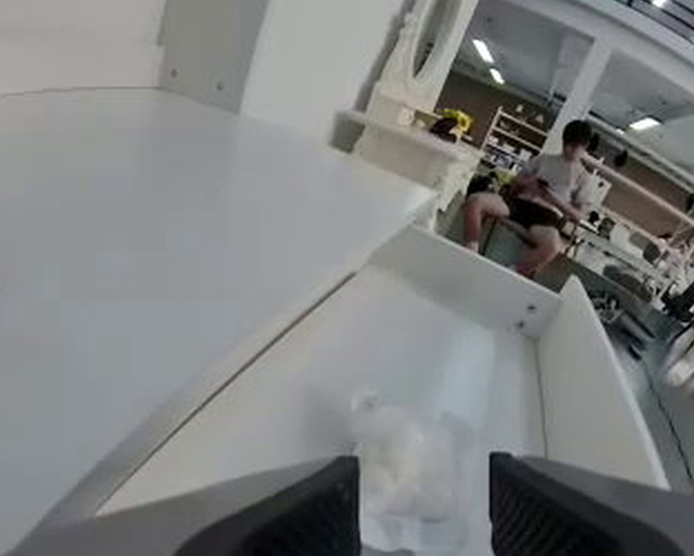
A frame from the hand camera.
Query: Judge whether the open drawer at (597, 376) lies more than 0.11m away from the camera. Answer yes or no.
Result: Yes.
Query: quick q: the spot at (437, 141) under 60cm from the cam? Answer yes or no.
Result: No.
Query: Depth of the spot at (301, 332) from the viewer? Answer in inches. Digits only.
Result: 12.7
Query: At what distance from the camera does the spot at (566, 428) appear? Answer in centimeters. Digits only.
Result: 25.6
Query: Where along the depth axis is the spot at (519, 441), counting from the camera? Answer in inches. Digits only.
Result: 10.8
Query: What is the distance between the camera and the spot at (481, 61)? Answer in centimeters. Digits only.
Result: 462.9
